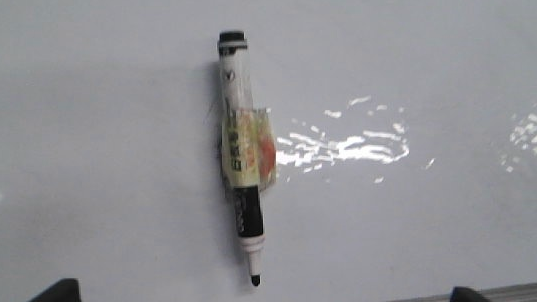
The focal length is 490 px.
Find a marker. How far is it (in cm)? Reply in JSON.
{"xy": [242, 170], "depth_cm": 25.1}
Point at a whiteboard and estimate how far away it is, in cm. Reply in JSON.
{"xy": [420, 83], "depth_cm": 28.2}
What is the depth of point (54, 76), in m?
0.260
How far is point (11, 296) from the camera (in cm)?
26.9
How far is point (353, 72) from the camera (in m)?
0.277
